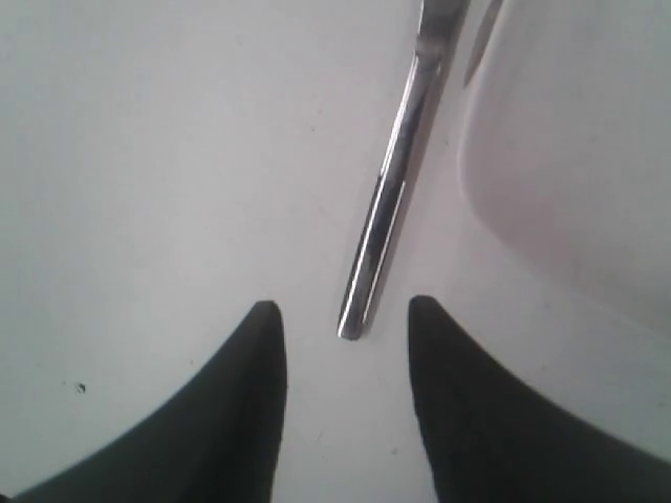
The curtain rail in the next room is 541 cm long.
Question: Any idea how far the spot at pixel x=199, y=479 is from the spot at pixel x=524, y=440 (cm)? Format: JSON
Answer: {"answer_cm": 4.2}

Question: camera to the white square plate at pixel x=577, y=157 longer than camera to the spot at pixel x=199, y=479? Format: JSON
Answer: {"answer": true}

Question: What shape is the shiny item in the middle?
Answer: It is long, thin and straight, with a blunt end.

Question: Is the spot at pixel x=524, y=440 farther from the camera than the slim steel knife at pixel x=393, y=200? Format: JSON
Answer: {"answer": false}

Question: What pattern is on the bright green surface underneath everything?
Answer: The surface isn't green; it's plain pale grey-white

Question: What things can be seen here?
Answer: A metal utensil handle, a white dish and two dark gripper fingers

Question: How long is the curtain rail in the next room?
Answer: 541 cm

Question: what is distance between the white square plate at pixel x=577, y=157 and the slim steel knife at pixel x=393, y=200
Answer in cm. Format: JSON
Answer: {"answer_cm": 6.0}

